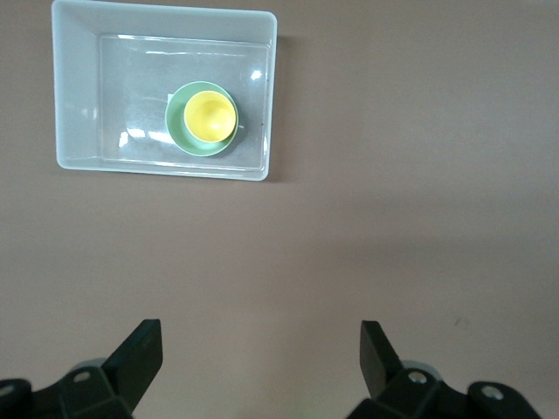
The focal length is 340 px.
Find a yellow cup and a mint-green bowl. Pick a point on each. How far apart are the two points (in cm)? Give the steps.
Yellow cup: pixel (210, 117), depth ≈ 57.0 cm
Mint-green bowl: pixel (178, 131), depth ≈ 57.6 cm
Offset across the image ≈ 6.1 cm
Depth offset = 57.6 - 57.0 = 0.6 cm
Distance = √(offset across the image² + depth offset²) = √(6.1² + 0.6²) = 6.1 cm
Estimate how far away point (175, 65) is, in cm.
58.1
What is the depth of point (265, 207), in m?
0.615
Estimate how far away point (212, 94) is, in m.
0.543
